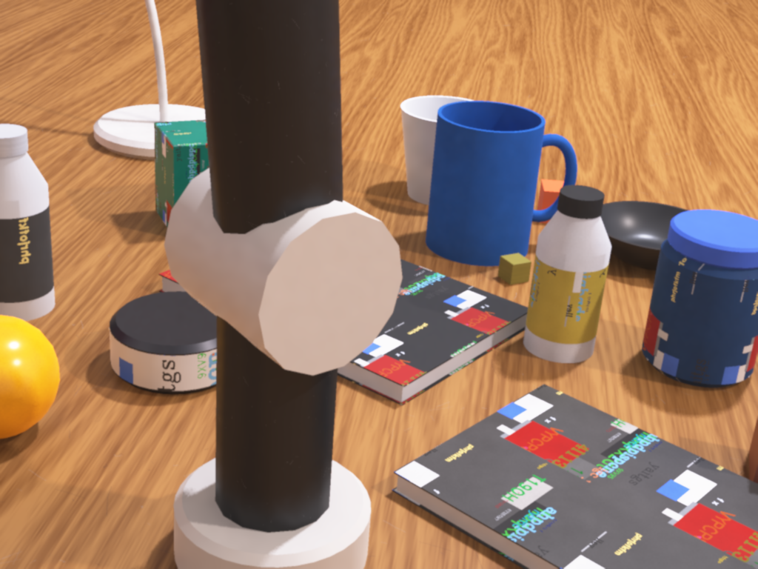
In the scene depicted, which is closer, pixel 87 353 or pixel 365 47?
pixel 87 353

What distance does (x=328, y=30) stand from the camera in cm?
43.8

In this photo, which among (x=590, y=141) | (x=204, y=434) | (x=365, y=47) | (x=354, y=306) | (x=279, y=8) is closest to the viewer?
(x=279, y=8)

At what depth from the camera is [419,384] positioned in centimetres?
72.4

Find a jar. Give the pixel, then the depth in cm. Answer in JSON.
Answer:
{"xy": [705, 300], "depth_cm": 72.9}

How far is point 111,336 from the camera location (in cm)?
70.8

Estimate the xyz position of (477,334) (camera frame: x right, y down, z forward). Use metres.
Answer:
(0.069, 0.035, 0.775)

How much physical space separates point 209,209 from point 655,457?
0.32 meters

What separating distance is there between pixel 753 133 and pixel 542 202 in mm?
445

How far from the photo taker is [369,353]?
2.426 ft

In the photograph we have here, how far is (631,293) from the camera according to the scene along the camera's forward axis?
0.89m

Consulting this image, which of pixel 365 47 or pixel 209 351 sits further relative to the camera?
pixel 365 47

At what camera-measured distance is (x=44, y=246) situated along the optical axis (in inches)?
30.29

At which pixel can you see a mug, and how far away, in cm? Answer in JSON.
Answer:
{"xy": [488, 181], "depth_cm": 88.7}

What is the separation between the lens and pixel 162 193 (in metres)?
0.95

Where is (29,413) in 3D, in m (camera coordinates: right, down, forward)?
(-0.196, 0.072, 0.627)

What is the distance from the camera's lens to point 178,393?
70.3 centimetres

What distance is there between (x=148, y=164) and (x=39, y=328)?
0.35 metres

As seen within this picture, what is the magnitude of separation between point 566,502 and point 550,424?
79 mm
